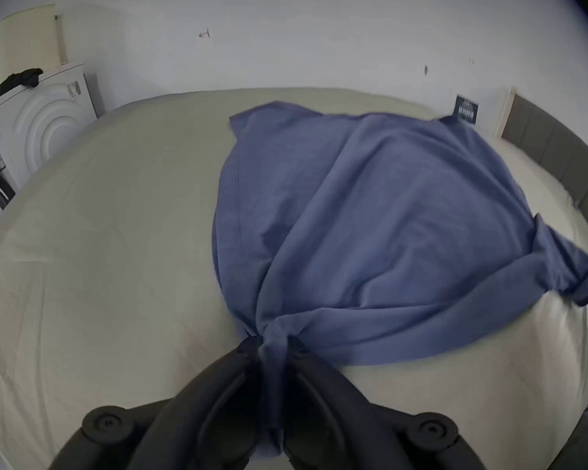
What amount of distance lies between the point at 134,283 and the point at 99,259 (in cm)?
6.0

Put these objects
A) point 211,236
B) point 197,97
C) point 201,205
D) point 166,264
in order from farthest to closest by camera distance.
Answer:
point 197,97 > point 201,205 > point 211,236 > point 166,264

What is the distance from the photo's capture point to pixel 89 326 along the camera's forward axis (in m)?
0.104

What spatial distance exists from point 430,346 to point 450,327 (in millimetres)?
21

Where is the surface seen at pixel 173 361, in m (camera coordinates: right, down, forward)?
(-0.071, 0.075, 0.102)

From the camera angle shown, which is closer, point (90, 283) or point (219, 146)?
point (90, 283)

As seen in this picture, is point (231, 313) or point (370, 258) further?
point (370, 258)

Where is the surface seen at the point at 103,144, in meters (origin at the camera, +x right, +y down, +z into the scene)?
(-0.441, -0.226, 0.353)

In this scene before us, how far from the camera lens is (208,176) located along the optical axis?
234 millimetres

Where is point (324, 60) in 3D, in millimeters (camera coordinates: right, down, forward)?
(145, -731, 727)

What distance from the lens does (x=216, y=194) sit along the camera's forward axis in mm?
210

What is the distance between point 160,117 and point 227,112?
20.1cm

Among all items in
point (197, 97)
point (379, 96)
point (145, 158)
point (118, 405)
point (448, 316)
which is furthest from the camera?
point (379, 96)

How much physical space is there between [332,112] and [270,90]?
0.340 meters

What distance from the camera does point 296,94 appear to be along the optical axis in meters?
0.602

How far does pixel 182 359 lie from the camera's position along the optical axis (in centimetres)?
10.4

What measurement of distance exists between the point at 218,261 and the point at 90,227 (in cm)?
17.6

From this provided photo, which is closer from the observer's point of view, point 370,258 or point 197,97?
point 370,258

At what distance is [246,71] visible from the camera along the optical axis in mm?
747

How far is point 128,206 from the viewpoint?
196mm

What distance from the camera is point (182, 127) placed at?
36.5cm

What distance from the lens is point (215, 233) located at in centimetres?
17.3

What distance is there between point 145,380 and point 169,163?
0.266 m
